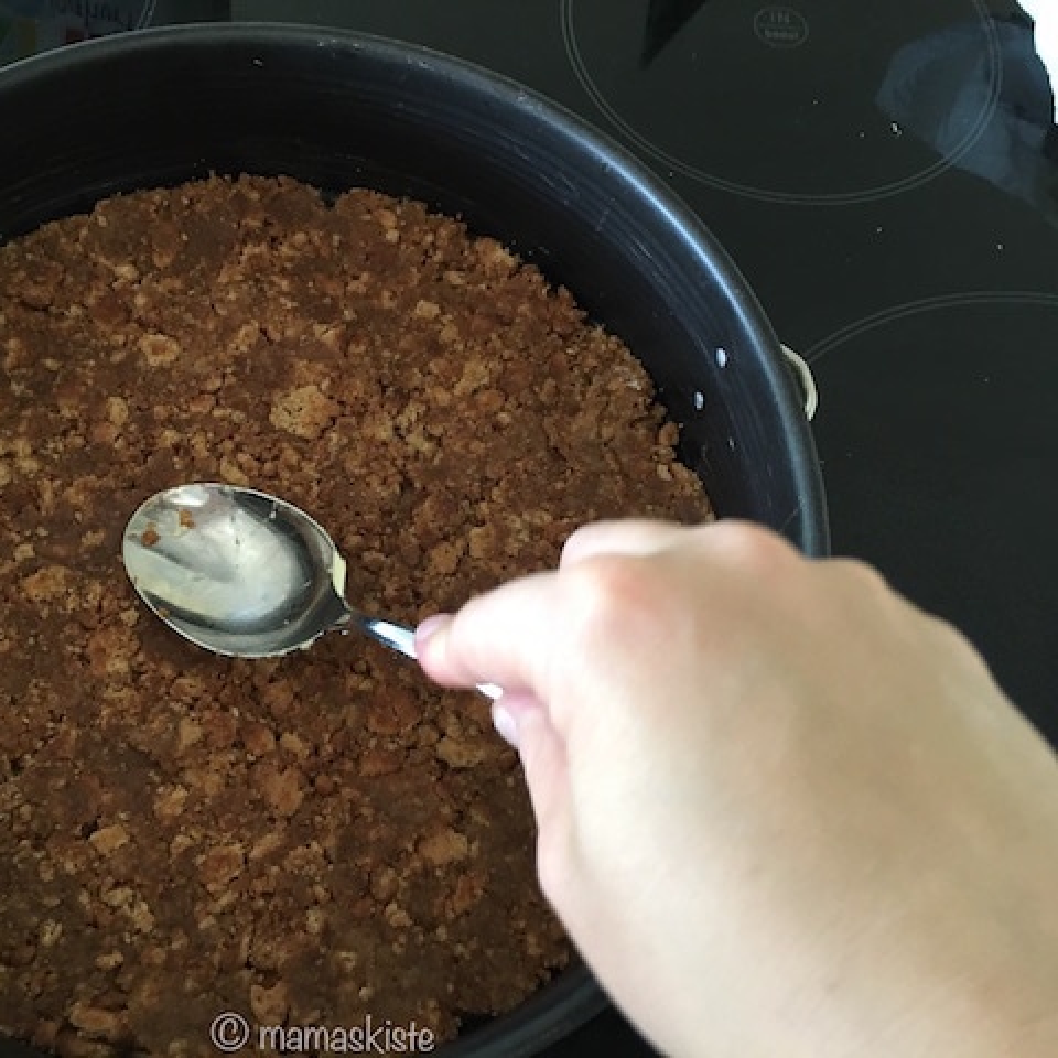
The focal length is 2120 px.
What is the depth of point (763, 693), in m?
0.398
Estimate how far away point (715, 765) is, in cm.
39.2
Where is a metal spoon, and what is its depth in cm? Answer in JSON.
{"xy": [243, 571], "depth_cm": 57.9}
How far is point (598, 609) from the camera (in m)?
0.406
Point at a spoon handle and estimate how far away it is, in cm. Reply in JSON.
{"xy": [404, 644], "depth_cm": 54.7}
